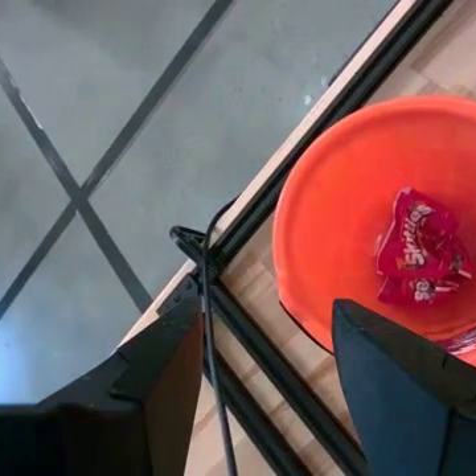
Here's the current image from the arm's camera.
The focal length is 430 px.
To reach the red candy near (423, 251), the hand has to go right.
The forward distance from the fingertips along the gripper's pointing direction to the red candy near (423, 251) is 21.3 cm.
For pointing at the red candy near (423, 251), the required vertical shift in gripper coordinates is down.
